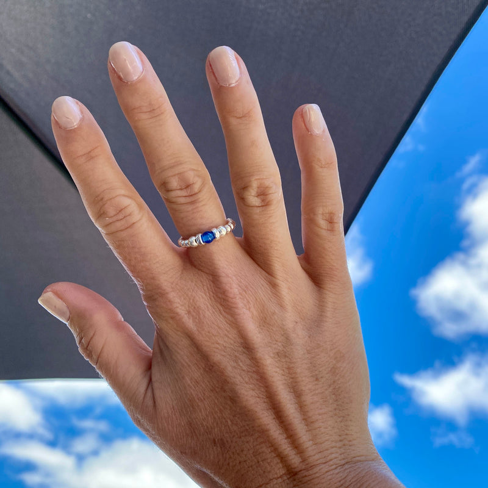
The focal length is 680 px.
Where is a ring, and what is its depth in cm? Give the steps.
Location: (207, 235)
Edges: (180, 246), (235, 225)
Apparent size = √((235 - 180)² + (246 - 225)²) = 59 px
True size ≈ 2.0 cm
Distance = focal length × true size / apparent size = 680 × 2.0 / 59 = 23.1 cm
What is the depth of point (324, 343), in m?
0.240
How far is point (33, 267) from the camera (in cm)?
33.9
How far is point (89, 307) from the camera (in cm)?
24.1
